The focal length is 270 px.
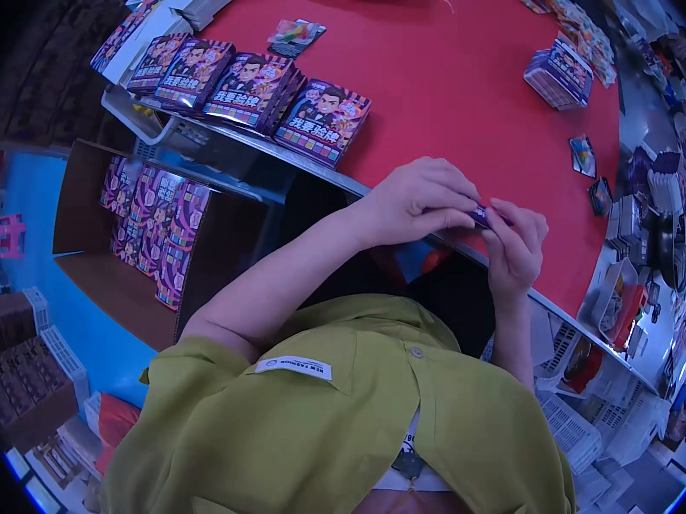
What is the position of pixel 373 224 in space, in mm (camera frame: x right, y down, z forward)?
(28, -29, 238)

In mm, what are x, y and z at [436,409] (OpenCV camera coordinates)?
(72, 121, 173)

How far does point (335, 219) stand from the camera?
0.267 metres

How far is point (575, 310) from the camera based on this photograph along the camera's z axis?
34.6 cm

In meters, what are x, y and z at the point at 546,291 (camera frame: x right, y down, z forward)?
(0.351, 0.060, 0.355)

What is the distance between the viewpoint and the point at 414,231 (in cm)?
23.1

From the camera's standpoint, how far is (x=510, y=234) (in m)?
0.224

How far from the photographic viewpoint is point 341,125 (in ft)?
0.941

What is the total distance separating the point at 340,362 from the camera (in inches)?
7.32

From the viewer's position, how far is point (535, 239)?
0.219 metres

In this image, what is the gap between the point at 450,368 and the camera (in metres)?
0.201

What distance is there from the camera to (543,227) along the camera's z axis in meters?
0.224
